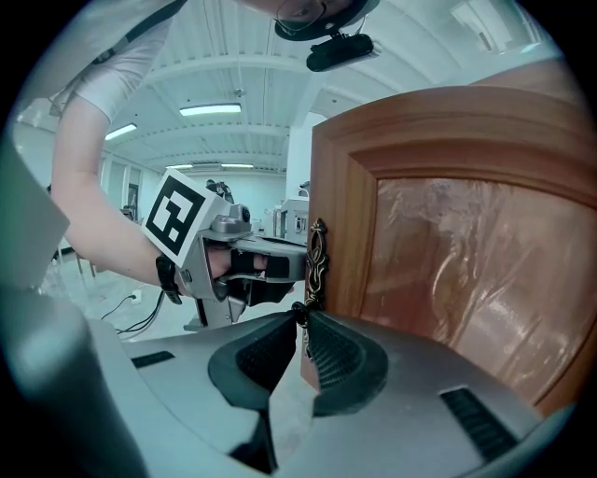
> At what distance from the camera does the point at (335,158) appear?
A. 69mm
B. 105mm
B. 105mm
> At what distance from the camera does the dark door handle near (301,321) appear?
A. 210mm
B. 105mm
B. 105mm
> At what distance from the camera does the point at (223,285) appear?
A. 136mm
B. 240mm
A. 136mm
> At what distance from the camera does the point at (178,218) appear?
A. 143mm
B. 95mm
B. 95mm
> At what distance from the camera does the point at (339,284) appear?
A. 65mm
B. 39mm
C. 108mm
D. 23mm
C. 108mm
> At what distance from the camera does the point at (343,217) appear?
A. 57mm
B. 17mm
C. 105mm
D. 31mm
C. 105mm
